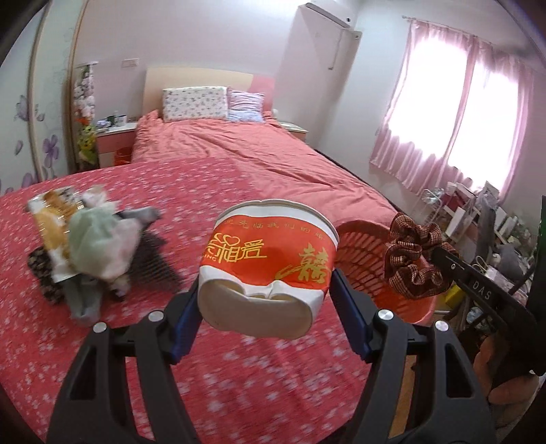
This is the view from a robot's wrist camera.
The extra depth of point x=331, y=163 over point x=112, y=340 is 1.47 meters.
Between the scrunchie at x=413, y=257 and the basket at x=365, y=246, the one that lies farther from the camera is the basket.
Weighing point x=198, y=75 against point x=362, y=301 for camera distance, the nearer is point x=362, y=301.
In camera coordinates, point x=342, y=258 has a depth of 0.48 meters.
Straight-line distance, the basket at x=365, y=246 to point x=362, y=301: 0.42 meters.
